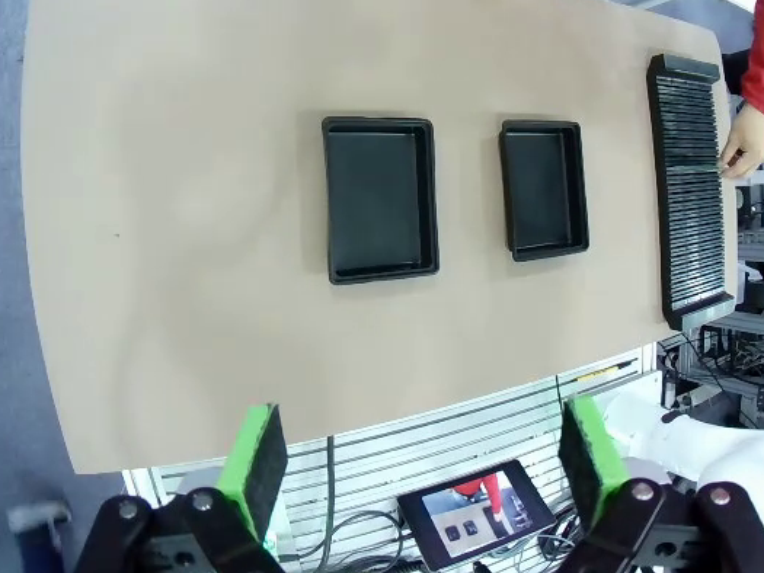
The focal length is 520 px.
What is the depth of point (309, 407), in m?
0.612
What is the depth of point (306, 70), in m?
0.584
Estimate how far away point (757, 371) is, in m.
1.903
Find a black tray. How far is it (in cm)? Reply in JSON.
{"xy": [379, 157], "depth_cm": 62.9}
